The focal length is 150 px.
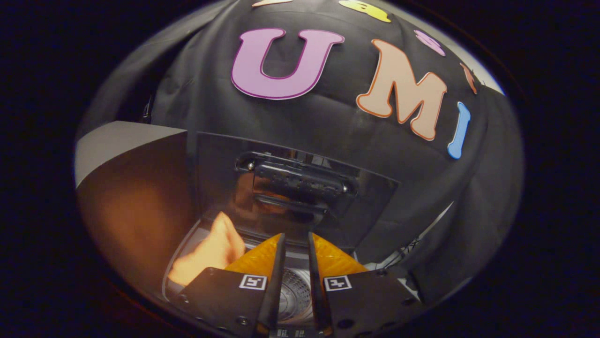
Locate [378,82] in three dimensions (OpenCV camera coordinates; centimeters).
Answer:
(19.8, -28.2, 30.1)

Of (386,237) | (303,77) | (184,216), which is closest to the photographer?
(184,216)

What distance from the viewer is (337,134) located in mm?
396

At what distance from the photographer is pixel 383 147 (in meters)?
0.411

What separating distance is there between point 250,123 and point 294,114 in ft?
0.408

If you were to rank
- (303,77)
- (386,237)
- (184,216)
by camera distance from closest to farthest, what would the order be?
(184,216), (303,77), (386,237)

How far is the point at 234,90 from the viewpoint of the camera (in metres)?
0.339

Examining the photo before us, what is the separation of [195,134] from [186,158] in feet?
0.727

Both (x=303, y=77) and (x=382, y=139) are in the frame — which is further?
(x=382, y=139)

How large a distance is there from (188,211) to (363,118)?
51.6 centimetres

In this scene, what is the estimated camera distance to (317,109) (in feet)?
1.189

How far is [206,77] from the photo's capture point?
0.308 metres

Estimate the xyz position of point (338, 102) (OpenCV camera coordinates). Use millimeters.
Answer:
(90, -217, 350)

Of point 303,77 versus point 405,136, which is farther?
point 405,136

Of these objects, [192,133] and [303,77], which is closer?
[303,77]

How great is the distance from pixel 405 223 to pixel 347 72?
763 mm

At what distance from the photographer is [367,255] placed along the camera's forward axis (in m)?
0.738

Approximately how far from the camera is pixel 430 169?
45.3 centimetres

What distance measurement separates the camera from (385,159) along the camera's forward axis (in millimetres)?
432

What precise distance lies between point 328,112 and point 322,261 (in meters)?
0.378

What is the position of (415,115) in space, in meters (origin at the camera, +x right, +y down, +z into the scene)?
(0.335, -0.207, 0.337)

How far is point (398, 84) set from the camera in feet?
0.957

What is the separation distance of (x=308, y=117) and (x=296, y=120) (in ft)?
0.111
